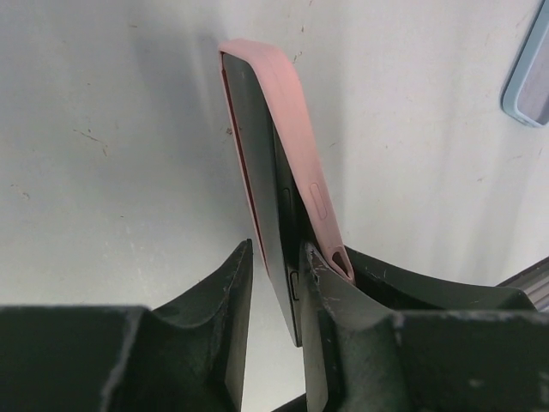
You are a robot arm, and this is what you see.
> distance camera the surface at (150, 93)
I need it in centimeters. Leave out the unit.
16.4
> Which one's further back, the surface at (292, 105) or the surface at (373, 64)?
surface at (373, 64)
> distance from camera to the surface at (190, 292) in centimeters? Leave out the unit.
9.1
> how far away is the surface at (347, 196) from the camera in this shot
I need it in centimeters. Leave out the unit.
25.3
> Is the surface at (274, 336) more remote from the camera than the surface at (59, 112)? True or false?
True
